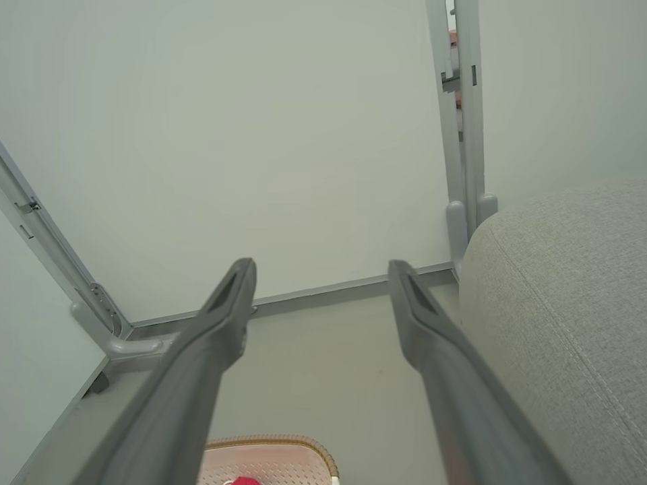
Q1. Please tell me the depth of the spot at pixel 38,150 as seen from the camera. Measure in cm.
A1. approx. 68 centimeters

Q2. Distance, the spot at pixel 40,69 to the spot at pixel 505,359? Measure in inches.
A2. approx. 36 inches

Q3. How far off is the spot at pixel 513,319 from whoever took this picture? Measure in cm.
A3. approx. 33 centimeters

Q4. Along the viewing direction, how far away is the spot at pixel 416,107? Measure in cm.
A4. approx. 62 centimeters

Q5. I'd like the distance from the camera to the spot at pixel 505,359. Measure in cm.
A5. approx. 33 centimeters

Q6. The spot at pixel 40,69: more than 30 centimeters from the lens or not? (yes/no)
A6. yes

